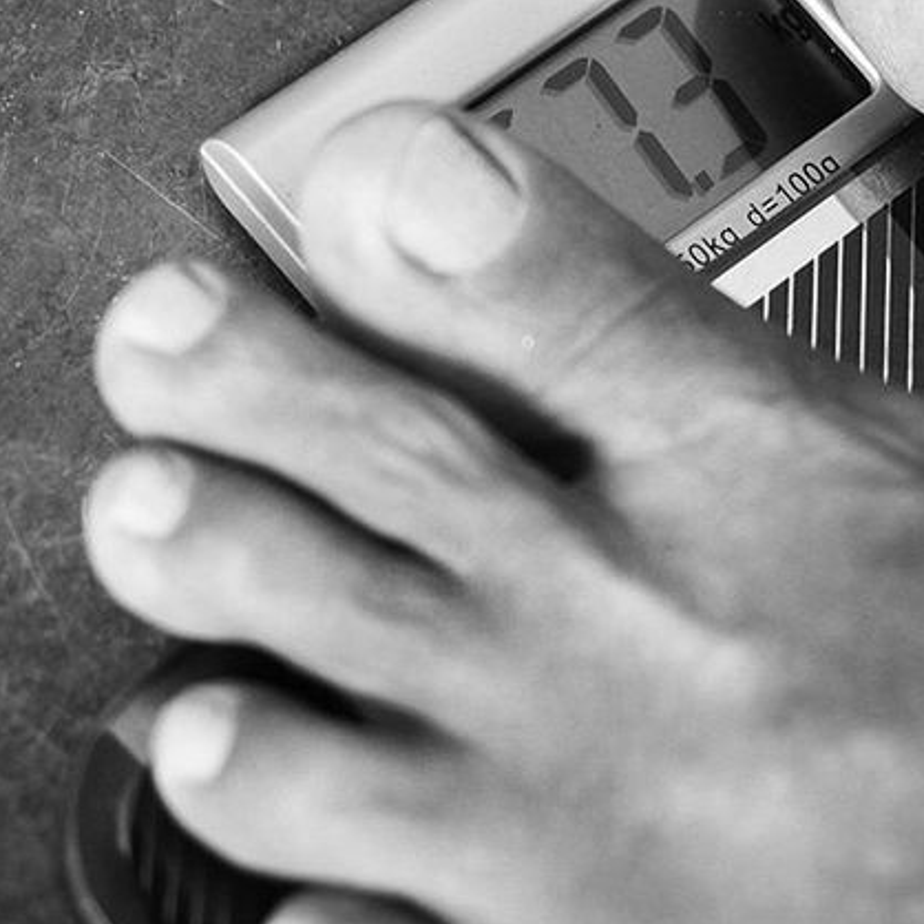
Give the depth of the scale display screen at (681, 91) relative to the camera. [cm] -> 54.2 cm
